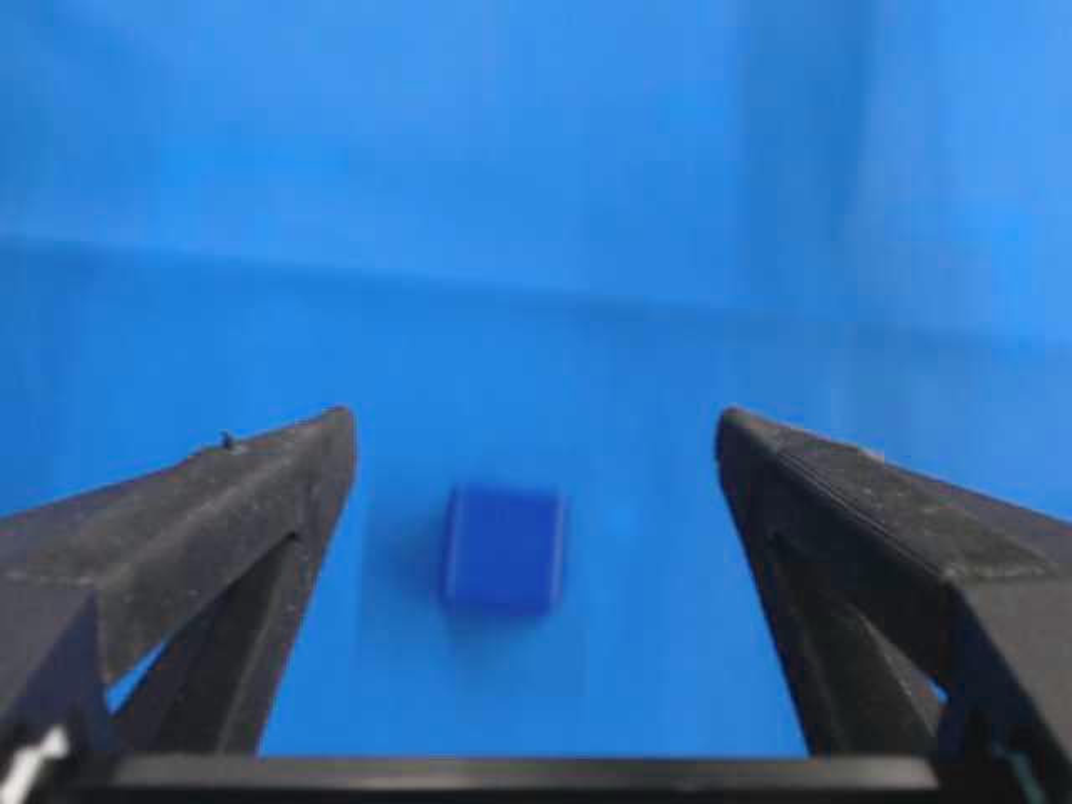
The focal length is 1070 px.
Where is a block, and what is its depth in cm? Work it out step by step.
Location: (503, 548)
Edges: (443, 548), (562, 553)
Apparent size = sqrt((562 - 443)**2 + (553 - 548)**2) = 119 px
True size ~ 3.8 cm
Depth = focal length * true size / apparent size = 1070 * 3.8 / 119 = 34.2 cm
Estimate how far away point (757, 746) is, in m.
0.369
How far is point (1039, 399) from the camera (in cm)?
41.6
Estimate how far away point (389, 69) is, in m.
0.437
